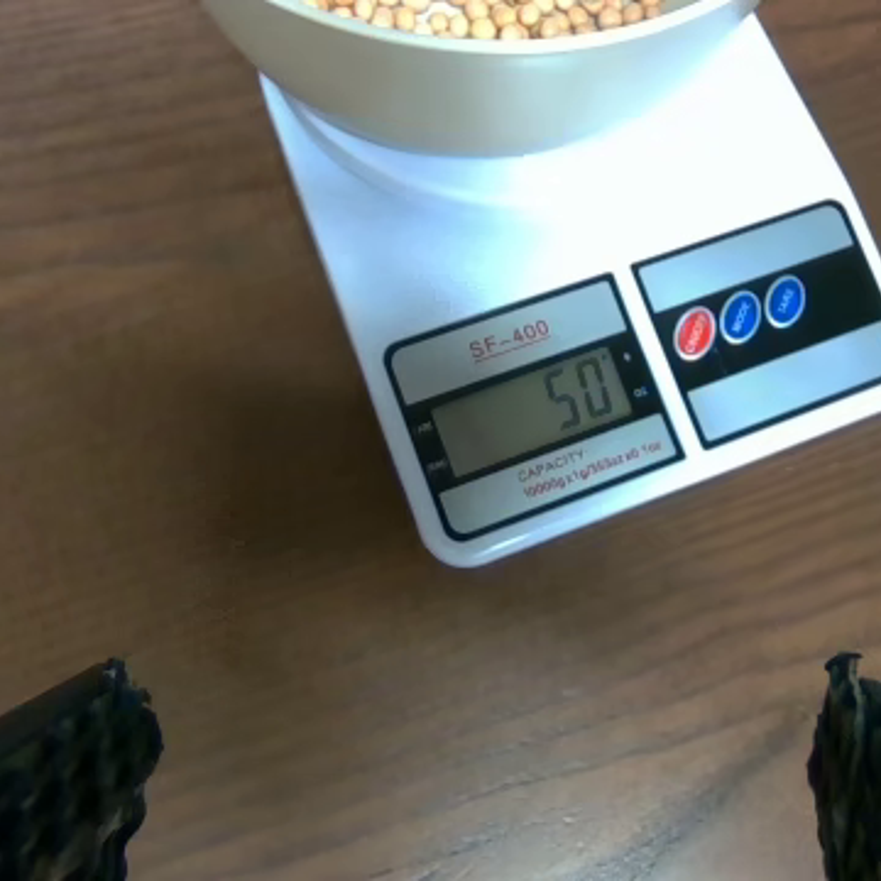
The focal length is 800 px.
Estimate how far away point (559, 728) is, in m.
0.211
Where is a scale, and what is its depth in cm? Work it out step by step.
Pixel: (617, 297)
Opposite edges: (347, 332), (833, 157)
Size in pixels = sqrt((833 - 347)**2 + (332 - 157)**2) = 517 px
Real size ~ 15.1 cm
Depth = focal length * real size / size in pixels = 800 * 15.1 / 517 = 23.4 cm
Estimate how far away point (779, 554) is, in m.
0.226
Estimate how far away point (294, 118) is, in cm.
22.5
